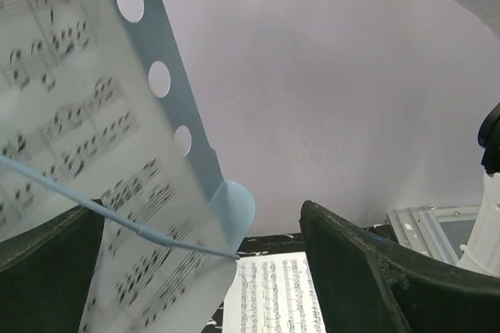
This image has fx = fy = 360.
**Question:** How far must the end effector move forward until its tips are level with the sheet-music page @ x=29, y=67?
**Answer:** 3.2 cm.

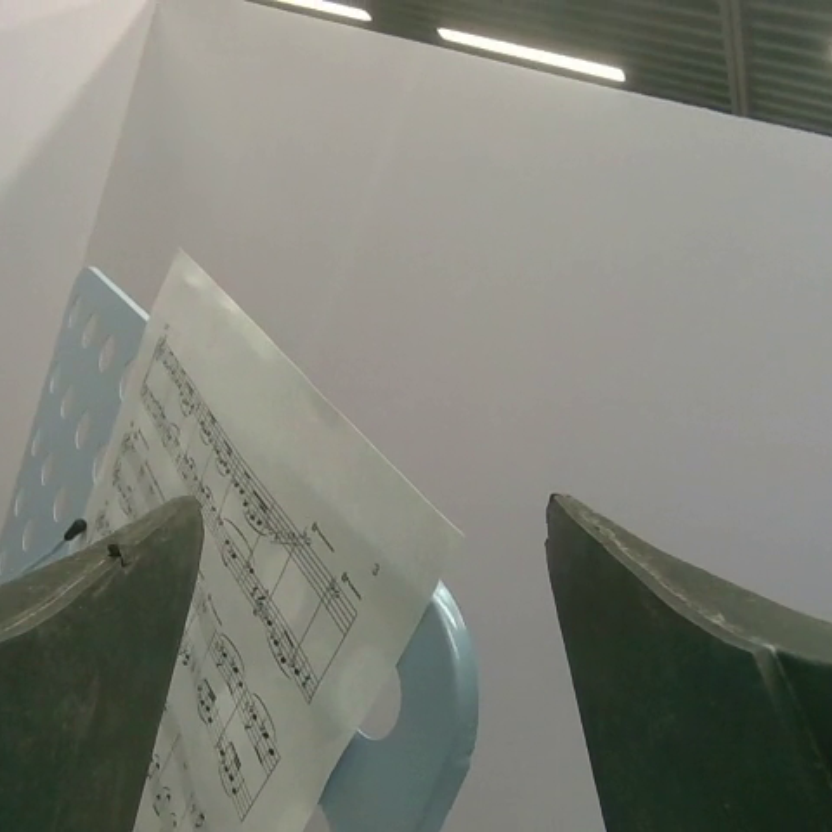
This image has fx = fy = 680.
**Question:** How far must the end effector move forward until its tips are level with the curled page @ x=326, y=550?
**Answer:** 0.6 cm.

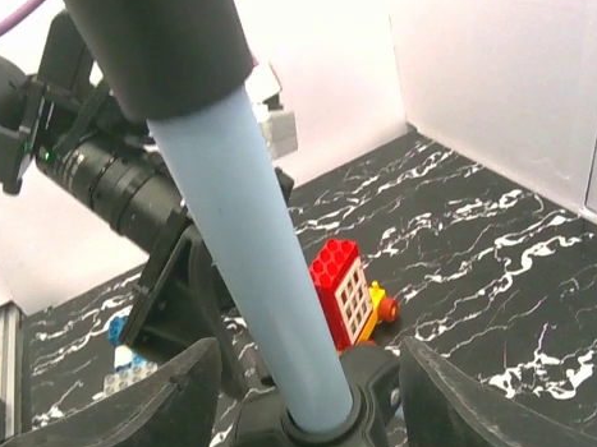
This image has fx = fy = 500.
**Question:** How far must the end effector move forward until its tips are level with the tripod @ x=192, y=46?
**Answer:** 1.1 cm.

